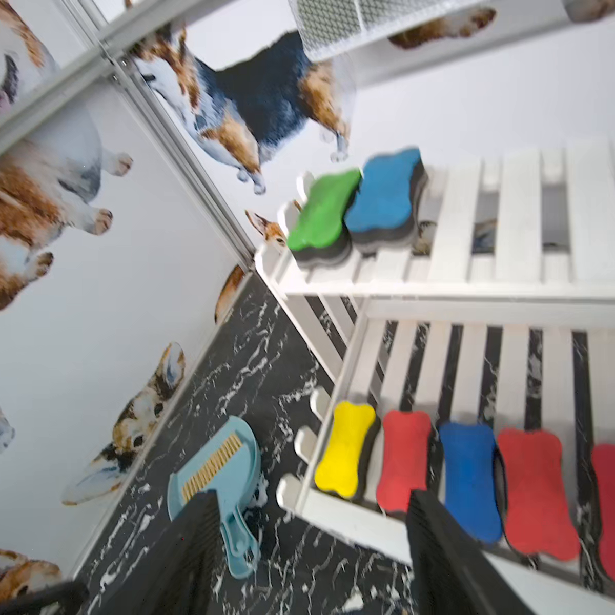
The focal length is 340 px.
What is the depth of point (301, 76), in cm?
47.5
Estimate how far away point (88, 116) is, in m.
0.52
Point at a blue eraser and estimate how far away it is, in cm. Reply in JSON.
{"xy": [467, 441], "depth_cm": 24.6}
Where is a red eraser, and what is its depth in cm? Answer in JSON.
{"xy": [538, 517], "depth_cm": 20.8}
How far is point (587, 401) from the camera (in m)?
0.26
